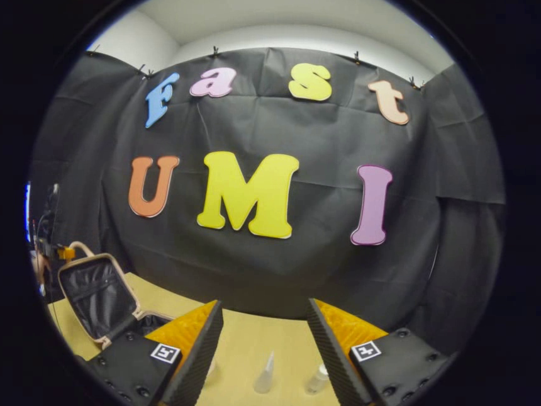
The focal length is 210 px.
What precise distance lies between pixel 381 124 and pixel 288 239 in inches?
24.65

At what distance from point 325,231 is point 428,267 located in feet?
1.64

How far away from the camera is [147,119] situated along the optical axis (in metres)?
0.85

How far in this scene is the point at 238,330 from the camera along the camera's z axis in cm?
58.9

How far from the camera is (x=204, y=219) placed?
75.2cm

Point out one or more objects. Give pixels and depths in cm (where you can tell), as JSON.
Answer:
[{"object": "wooden table", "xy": [245, 335], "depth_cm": 55.8}, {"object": "beige suitcase", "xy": [97, 296]}]

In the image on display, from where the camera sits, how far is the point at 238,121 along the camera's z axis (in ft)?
2.47

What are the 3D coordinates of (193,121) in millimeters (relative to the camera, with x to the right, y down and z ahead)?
(-326, -413, 797)

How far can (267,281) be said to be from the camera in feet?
2.30

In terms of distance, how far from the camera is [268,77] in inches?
29.33

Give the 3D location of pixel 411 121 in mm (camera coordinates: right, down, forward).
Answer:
(605, -427, 674)

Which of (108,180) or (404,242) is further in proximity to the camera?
(108,180)

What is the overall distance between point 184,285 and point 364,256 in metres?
0.74

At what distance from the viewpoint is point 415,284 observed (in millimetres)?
624

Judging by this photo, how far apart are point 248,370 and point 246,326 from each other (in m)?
0.24

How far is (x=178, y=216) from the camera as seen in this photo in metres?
0.78
